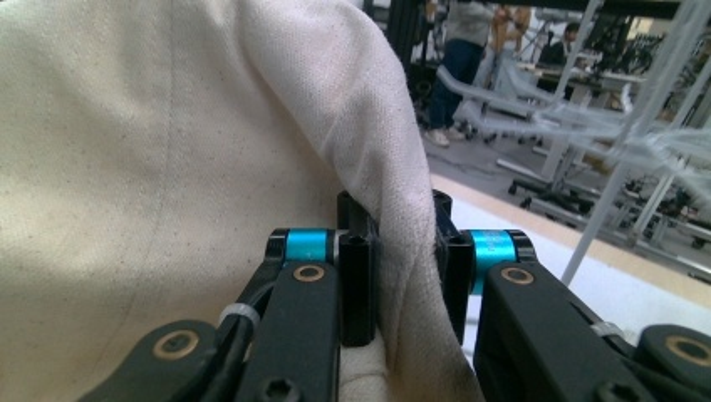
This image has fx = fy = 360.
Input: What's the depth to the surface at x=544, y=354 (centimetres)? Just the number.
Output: 5.2
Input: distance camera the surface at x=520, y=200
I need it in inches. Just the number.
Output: 91.0
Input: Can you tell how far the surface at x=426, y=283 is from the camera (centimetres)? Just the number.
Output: 7.4
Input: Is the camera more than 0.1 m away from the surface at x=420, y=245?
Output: No
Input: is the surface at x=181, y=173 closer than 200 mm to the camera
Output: Yes
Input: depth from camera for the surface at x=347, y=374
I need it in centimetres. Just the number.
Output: 7.7
